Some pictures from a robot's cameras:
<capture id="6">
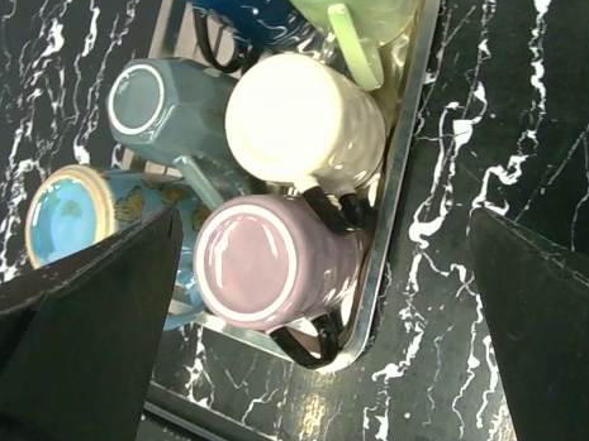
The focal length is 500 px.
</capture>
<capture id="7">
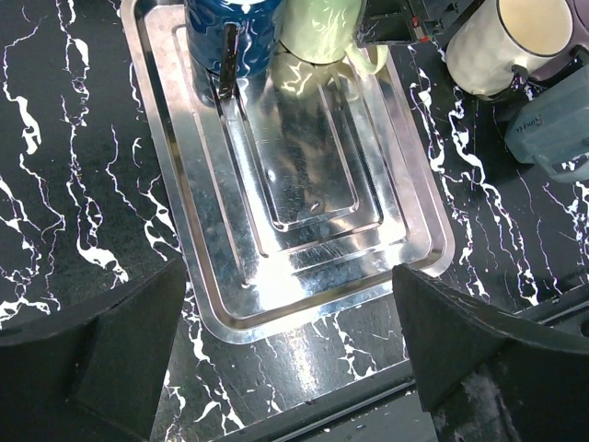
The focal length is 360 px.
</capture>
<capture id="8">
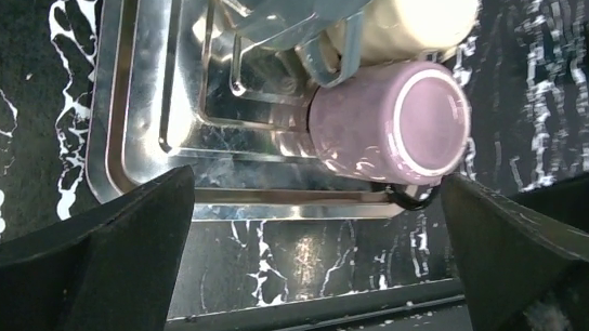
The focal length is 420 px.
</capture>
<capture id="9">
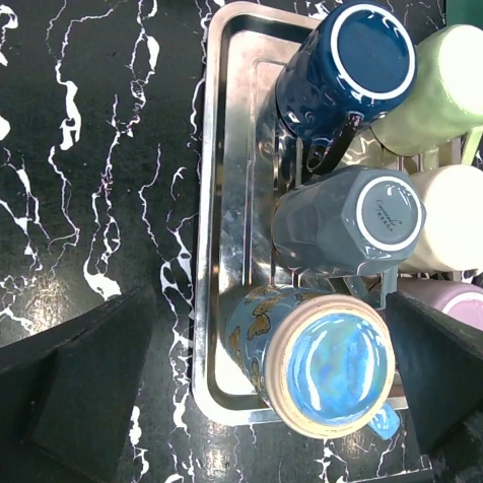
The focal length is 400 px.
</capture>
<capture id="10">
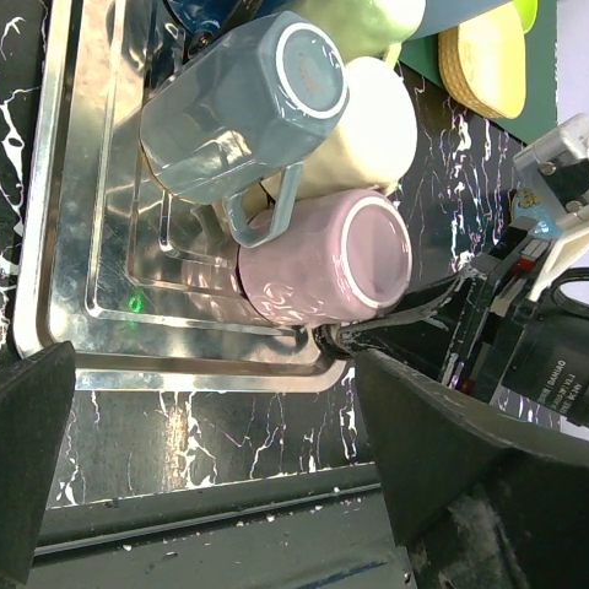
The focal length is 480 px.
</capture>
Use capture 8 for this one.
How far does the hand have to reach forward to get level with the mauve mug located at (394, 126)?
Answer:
0.088m
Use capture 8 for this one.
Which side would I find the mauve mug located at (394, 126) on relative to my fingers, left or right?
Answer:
right
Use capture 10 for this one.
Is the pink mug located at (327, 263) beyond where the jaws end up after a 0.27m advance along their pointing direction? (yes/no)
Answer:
no
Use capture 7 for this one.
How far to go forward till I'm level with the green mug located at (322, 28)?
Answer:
0.267m
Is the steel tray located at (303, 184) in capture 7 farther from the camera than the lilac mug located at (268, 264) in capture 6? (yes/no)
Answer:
yes
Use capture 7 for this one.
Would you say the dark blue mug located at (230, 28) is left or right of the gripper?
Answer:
left
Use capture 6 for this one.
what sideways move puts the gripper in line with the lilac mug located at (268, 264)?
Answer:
0.035m left
